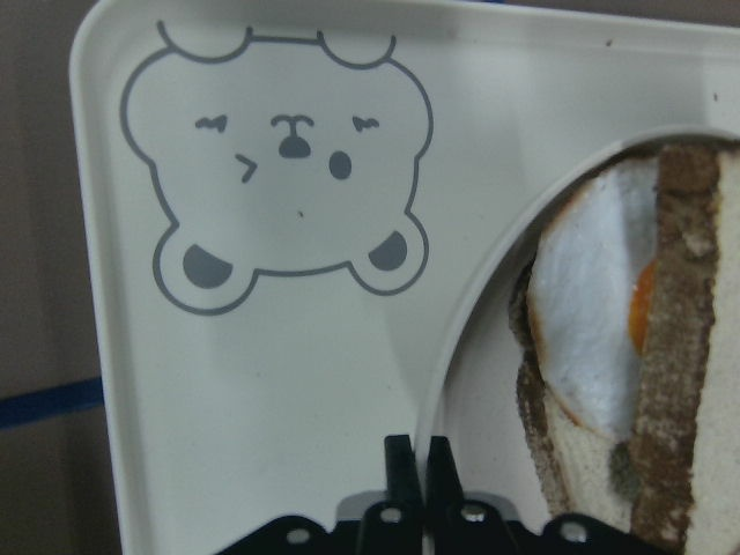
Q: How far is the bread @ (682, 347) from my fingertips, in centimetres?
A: 8.7 centimetres from the fingertips.
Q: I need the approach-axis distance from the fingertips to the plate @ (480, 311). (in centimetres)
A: 2.8 centimetres.
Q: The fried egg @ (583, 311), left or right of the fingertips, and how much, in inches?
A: Roughly 2.1 inches to the right for the fried egg @ (583, 311).
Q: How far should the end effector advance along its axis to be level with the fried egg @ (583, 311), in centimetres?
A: Approx. 1.3 centimetres.
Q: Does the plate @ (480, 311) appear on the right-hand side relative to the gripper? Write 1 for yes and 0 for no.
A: 1
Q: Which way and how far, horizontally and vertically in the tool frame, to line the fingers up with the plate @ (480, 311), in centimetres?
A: The in-plane displacement from the gripper axis to the plate @ (480, 311) amounts to 2.4 centimetres to the right and 4.4 centimetres up.
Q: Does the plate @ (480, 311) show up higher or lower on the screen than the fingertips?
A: The plate @ (480, 311) is higher in the photo.
